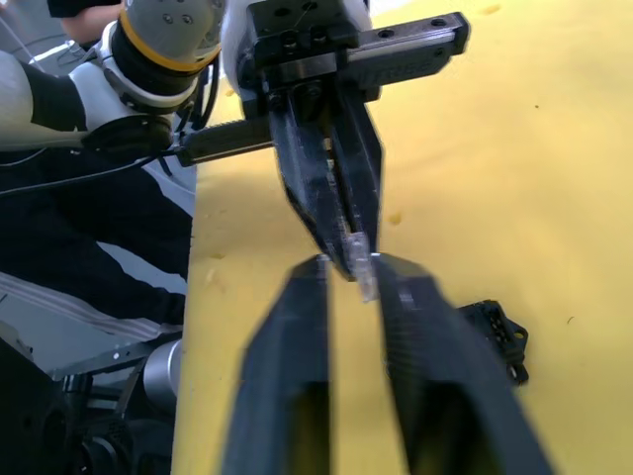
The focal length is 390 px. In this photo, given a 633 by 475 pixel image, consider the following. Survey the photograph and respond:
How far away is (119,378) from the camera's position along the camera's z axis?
49.8cm

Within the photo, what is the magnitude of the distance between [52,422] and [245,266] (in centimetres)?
20.2

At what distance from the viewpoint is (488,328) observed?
0.215 m

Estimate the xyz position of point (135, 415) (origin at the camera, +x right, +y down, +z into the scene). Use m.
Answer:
(-0.184, 0.184, 0.390)

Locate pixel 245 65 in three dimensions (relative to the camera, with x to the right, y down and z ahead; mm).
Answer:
(-27, -65, 148)

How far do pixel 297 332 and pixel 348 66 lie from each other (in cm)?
11.0

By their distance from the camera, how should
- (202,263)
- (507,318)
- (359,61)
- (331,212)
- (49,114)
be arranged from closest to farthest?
(331,212) < (359,61) < (507,318) < (49,114) < (202,263)

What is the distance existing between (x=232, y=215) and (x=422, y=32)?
254 mm

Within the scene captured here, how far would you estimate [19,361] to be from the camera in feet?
0.981

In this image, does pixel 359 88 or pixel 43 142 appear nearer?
pixel 359 88

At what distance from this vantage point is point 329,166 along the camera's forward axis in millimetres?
123

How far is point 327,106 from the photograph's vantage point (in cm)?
13.9

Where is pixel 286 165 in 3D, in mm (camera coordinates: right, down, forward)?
(-10, -23, 128)

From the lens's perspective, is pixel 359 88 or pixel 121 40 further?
pixel 121 40

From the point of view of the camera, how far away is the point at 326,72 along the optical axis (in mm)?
140

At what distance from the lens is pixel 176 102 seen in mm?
291

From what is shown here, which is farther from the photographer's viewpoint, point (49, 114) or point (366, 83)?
point (49, 114)

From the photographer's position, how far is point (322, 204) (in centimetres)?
11.4

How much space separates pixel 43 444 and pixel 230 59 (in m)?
0.319

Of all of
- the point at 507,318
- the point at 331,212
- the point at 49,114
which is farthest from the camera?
the point at 49,114

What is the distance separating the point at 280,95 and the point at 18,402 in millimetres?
311

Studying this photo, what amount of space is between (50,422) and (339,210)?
1.105 ft

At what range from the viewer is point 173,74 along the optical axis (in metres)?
0.263
